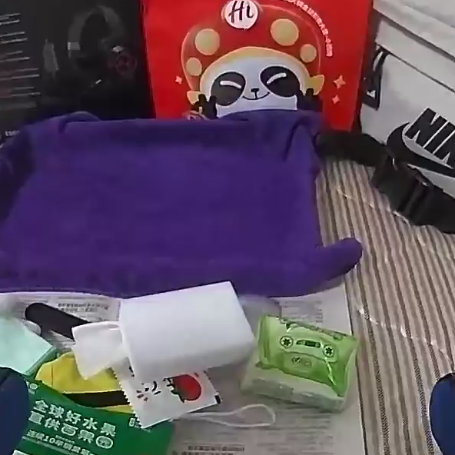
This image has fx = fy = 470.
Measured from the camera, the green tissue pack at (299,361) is 309 millimetres away.
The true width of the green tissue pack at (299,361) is 70 millimetres.
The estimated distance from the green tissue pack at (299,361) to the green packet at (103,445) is 140 millimetres.
